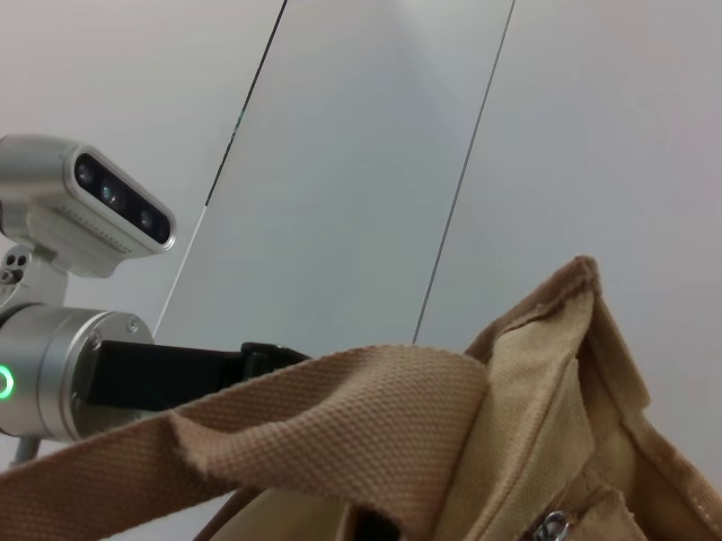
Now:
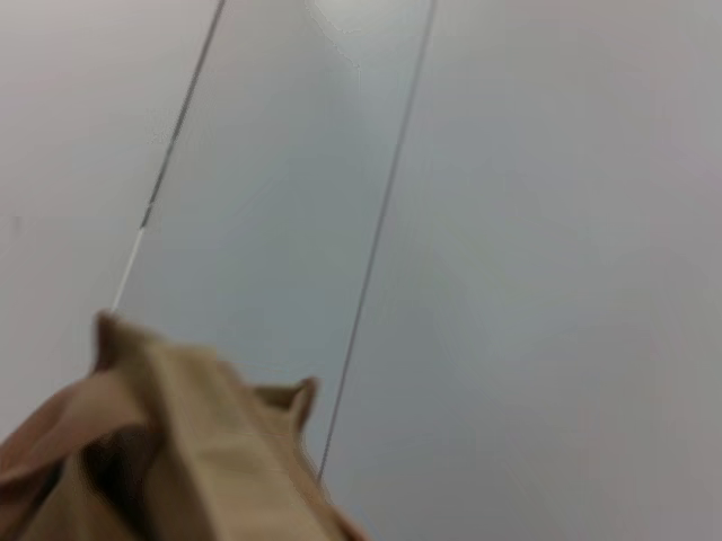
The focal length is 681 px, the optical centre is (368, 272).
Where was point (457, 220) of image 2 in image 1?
[539, 206]
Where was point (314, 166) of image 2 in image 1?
[390, 142]
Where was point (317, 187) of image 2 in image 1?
[392, 164]
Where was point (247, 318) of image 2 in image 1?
[313, 290]
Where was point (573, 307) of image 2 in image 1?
[660, 303]
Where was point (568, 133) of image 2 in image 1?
[664, 123]
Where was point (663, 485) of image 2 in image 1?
out of view
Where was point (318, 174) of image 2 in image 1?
[394, 150]
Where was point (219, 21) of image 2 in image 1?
out of view
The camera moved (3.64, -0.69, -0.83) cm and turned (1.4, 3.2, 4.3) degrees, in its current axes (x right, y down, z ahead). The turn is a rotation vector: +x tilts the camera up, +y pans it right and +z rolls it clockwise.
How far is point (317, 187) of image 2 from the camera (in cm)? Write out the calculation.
In image 1: (392, 164)
Lens distortion: small
Corrected for the turn = (392, 164) rotated by (-1.4, -3.2, -4.3) degrees = (346, 181)
Shift in x = 346 − 317 = 29 px
Pixels from centre = 346 − 368 = -22 px
Depth = (focal length × move right − pixels from centre × move ahead) ÷ shift = (681 × 3.64 − (-22) × (-0.83)) ÷ 29 = (2478.84 − 18.26) ÷ 29 = 2460.58 ÷ 29 = 84.8 cm
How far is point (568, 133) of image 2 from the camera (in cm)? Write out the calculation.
In image 1: (664, 123)
Lens distortion: small
Corrected for the turn = (664, 123) rotated by (-1.4, -3.2, -4.3) degrees = (607, 124)
Shift in x = 607 − 568 = 39 px
Pixels from centre = 607 − 368 = 239 px
Depth = (focal length × move right − pixels from centre × move ahead) ÷ shift = (681 × 3.64 − 239 × (-0.83)) ÷ 39 = (2478.84 − (-198.37)) ÷ 39 = 2677.21 ÷ 39 = 68.6 cm
